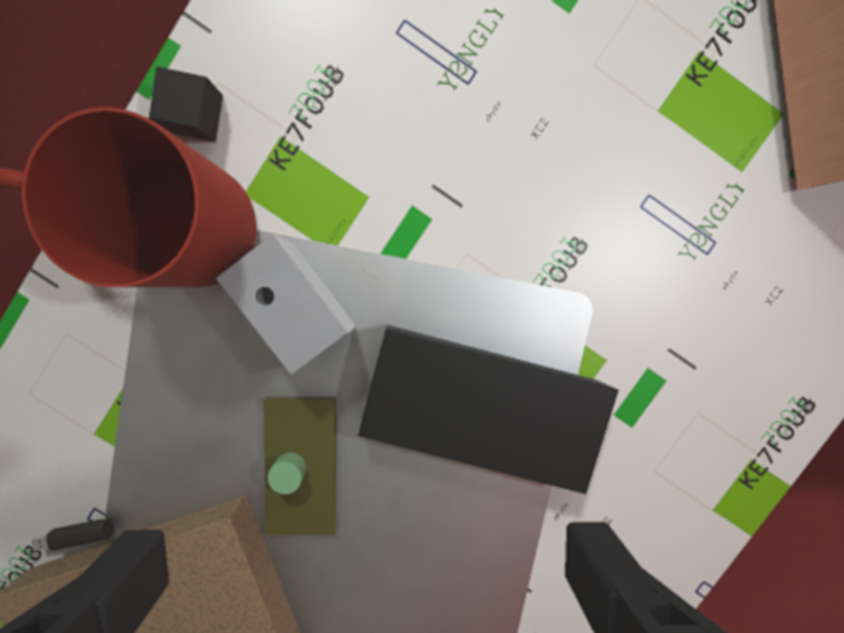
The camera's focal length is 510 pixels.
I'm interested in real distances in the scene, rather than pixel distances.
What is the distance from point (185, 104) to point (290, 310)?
Approx. 5.4 inches.
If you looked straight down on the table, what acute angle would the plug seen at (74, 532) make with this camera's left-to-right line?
Approx. 12 degrees.
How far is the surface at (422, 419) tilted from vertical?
Approx. 90 degrees.
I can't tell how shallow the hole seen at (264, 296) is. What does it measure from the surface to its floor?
Approx. 0.6 inches.
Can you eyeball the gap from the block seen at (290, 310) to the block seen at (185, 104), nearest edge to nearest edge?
Approx. 3.1 inches.
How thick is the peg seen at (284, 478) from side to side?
Approx. 0.8 inches.
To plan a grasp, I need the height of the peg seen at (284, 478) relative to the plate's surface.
Approx. 0.7 inches.
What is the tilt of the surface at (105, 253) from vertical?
Approx. 0 degrees.
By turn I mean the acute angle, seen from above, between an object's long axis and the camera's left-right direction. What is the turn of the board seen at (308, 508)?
Approx. 89 degrees.
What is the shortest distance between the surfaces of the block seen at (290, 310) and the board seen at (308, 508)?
Approx. 0.9 inches.
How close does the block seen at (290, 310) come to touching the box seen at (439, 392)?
Approx. 0.8 inches.
